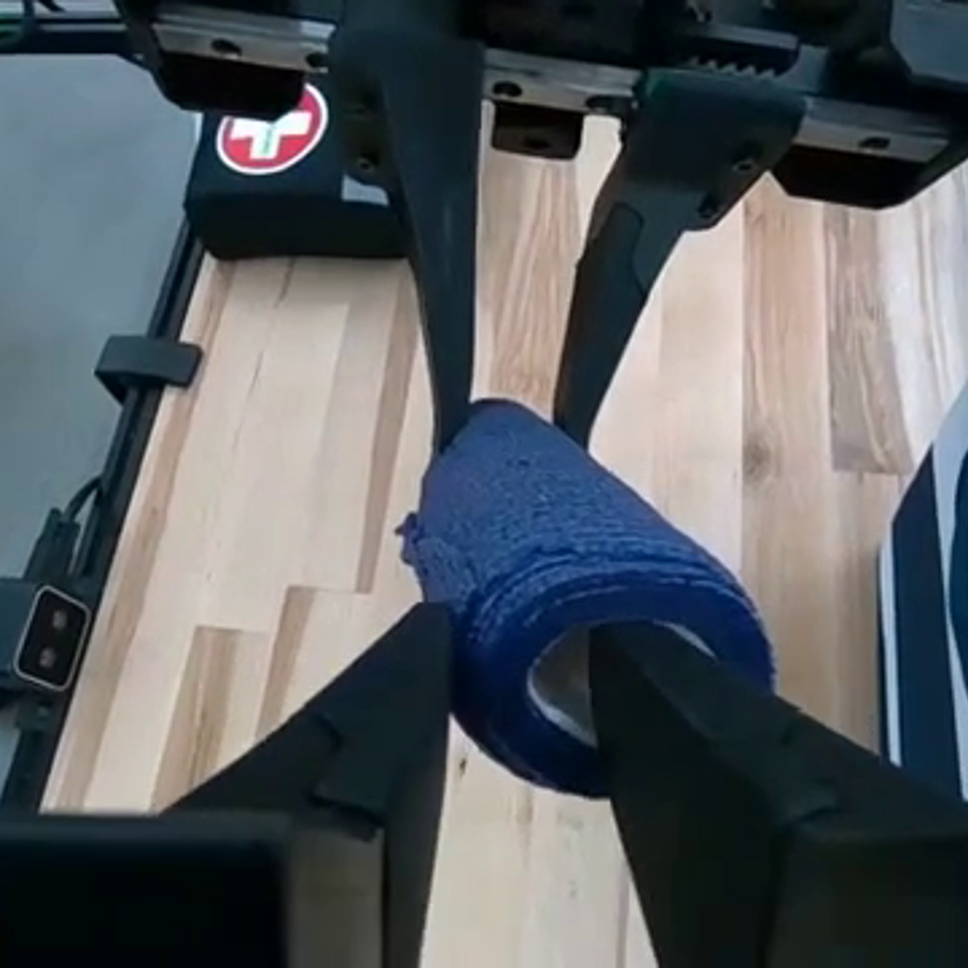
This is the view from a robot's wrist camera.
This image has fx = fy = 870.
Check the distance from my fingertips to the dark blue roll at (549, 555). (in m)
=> 0.014m
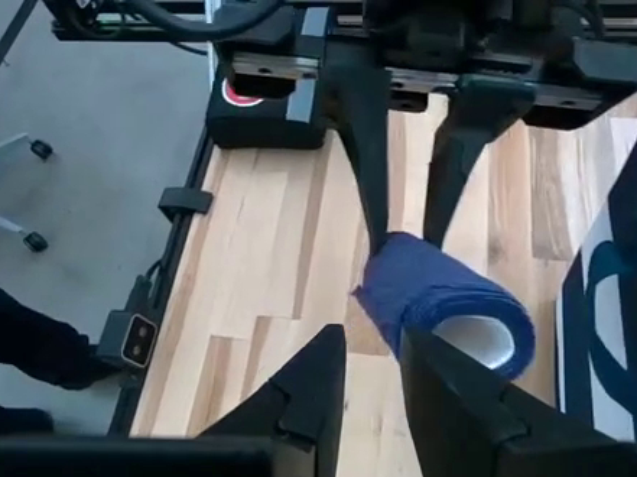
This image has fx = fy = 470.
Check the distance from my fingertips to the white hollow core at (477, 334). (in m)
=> 0.041m
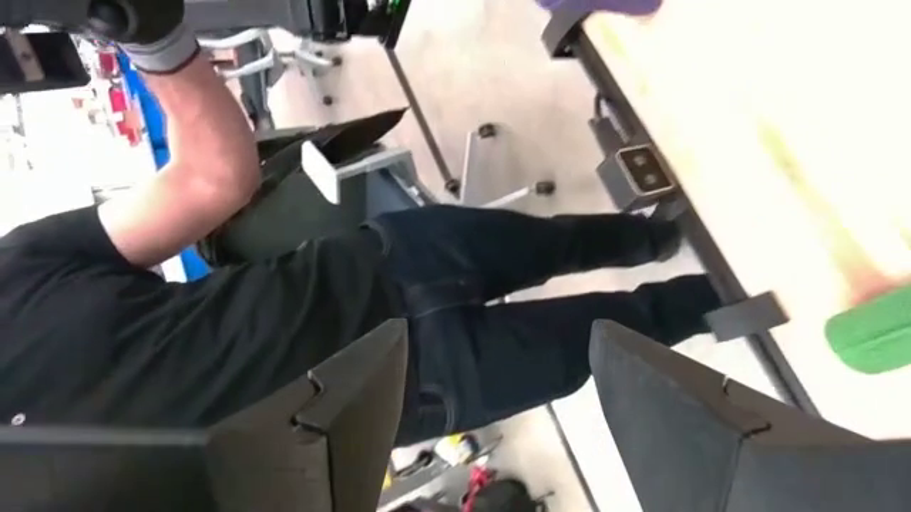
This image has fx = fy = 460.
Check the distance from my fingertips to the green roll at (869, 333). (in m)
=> 0.279m
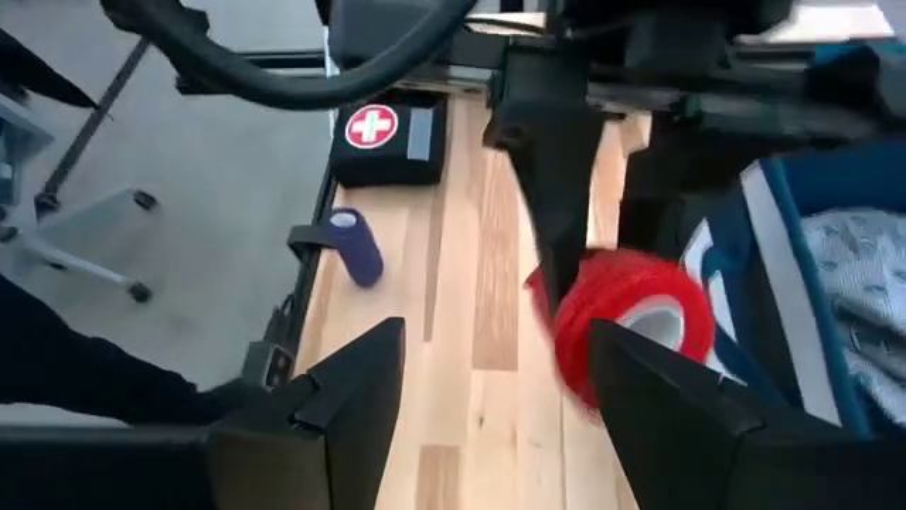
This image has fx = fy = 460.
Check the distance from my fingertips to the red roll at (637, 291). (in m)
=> 0.045m
